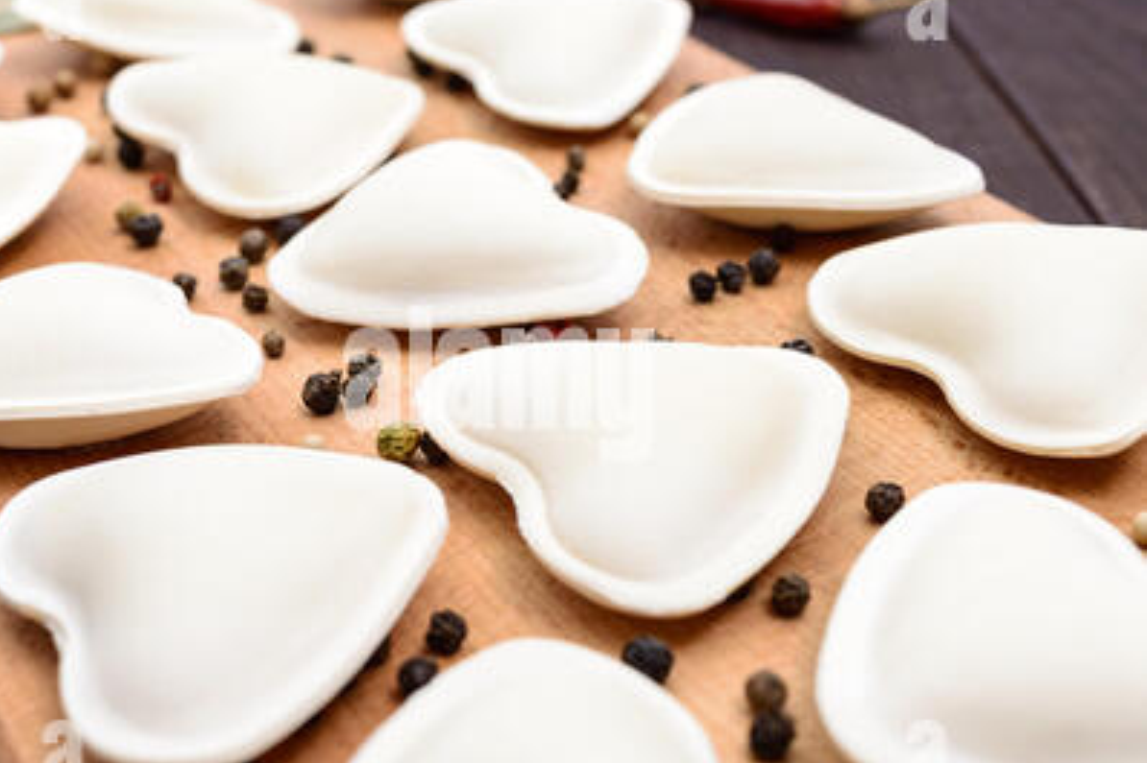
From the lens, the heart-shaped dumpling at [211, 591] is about 23.5cm away.
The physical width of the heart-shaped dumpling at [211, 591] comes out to 5.0cm.
